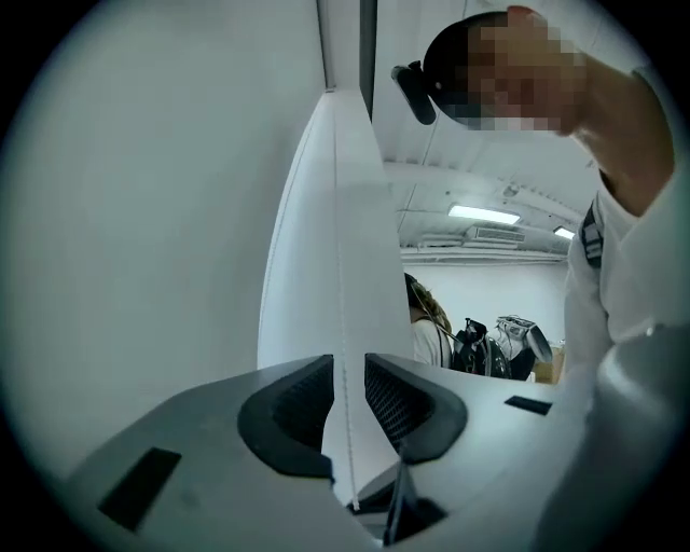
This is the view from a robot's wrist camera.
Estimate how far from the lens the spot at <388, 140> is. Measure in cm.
119.6

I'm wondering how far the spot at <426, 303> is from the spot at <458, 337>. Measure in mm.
190

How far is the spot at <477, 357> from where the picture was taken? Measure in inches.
17.3

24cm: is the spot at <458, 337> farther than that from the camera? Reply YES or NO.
YES

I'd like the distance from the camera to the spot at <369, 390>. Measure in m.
0.094

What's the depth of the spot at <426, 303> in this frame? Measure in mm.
644

